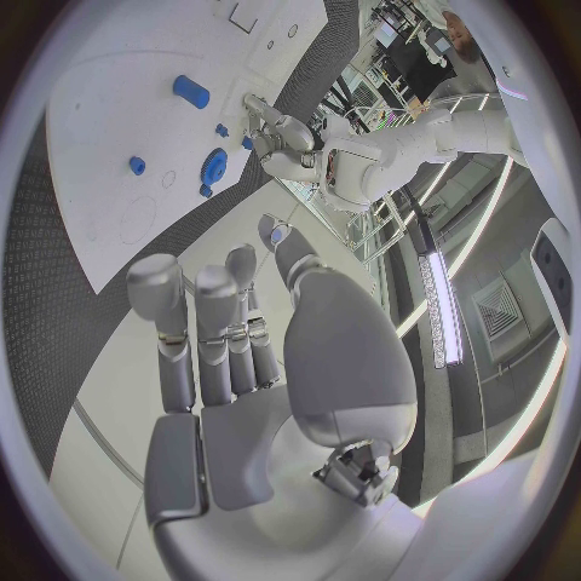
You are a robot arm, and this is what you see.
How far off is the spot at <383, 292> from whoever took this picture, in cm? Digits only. 243.6
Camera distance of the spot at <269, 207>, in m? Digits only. 1.235
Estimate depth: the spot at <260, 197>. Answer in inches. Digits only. 48.4
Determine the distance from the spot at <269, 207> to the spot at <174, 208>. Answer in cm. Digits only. 108.1
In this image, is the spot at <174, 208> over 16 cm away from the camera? Yes
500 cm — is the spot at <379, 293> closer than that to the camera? Yes
